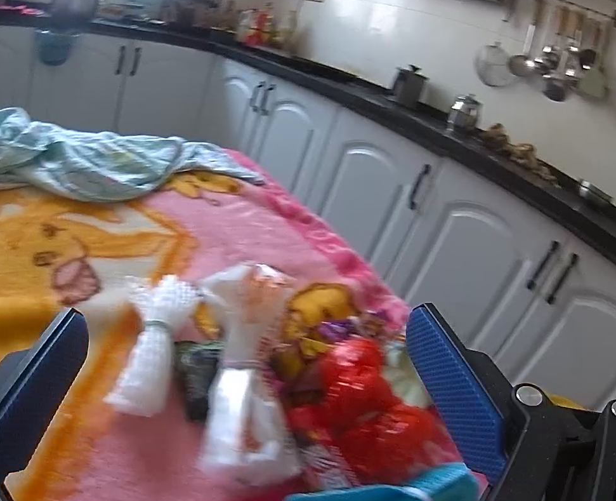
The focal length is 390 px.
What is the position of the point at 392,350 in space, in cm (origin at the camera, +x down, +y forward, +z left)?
(9.1, 34.1, -7.8)

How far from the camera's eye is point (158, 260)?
15.79 inches

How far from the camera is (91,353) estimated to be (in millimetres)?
266

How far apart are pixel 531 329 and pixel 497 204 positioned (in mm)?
309

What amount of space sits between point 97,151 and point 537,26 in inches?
59.03

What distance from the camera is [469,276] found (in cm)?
93.1

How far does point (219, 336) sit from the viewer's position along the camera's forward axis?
1.117ft

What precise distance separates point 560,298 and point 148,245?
0.847m

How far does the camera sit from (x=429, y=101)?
150.9 centimetres

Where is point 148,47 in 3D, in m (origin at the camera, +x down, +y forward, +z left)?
(-0.862, 1.399, 0.658)

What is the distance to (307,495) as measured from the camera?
0.631 ft

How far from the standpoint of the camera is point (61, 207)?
1.330ft

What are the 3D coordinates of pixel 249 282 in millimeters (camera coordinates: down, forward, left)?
(24, 288, 43)

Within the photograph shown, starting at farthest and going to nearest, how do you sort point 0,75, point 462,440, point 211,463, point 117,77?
point 117,77 > point 0,75 > point 211,463 > point 462,440

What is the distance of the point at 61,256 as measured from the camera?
339 mm

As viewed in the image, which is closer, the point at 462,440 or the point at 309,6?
the point at 462,440

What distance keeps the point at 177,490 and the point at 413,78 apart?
61.11 inches

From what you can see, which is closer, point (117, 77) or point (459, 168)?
point (459, 168)

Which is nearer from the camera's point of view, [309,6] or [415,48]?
[415,48]

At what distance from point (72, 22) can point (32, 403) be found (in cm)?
165.2

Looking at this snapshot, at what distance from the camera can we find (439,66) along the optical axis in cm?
144.4

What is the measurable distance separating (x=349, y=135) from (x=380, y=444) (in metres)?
1.042

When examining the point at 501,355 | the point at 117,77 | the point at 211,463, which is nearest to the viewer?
the point at 211,463
